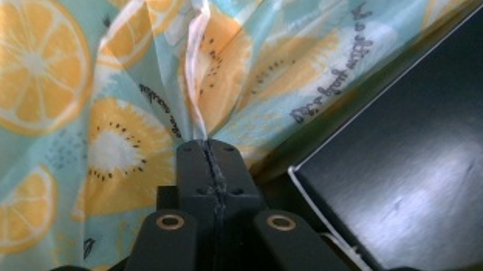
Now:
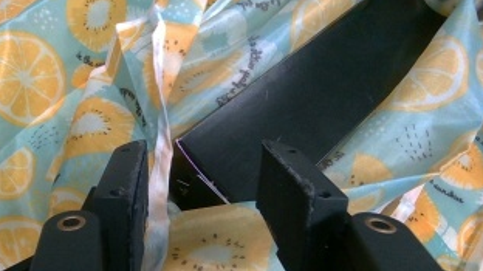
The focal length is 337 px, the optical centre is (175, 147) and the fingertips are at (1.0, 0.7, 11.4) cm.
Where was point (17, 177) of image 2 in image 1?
[33, 213]
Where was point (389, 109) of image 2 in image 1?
out of view
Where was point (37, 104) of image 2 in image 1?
[56, 99]
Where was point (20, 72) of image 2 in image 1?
[27, 53]
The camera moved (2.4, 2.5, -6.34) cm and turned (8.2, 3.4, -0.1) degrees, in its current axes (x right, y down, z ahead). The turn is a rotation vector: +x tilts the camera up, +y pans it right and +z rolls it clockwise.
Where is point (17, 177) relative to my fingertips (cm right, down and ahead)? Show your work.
Match in image 1: (33, 213)
Lens distortion: small
Corrected for the turn = (33, 213) rotated by (-8.2, -3.4, 0.1) degrees = (2, 267)
Parallax in y = 267 - 177 = 90 px
Pixels from centre = 267 - 147 = 120 px
Depth = (focal length * move down - pixels from centre * move ahead) / parallax = (337 * 2.5 - 120 * (-6.34)) / 90 = (842.5 - (-760.8)) / 90 = 1603.3 / 90 = 17.8 cm
Right of the camera = (x - centre x) * depth / focal length = (17 - 175) * 17.8 / 337 = -8.3 cm
Down from the camera = (y - centre y) * depth / focal length = (177 - 147) * 17.8 / 337 = 1.6 cm
Offset = (right, down, depth) - fingertips = (-8.3, 1.6, 17.8) - (1.0, 0.7, 11.4) = (-9.3, 0.9, 6.4) cm
Would closing now pinch that exact spot? no
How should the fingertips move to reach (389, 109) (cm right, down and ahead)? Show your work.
Match in image 1: out of view, so can't triangulate
Depth ~ 16.8 cm
Right of the camera = (x - centre x) * depth / focal length = (389 - 175) * 16.8 / 337 = 10.7 cm
Down from the camera = (y - centre y) * depth / focal length = (109 - 147) * 16.8 / 337 = -1.9 cm
Offset = (right, down, depth) - fingertips = (10.7, -1.9, 16.8) - (1.0, 0.7, 11.4) = (9.7, -2.6, 5.4) cm
Would closing now pinch that exact spot? no
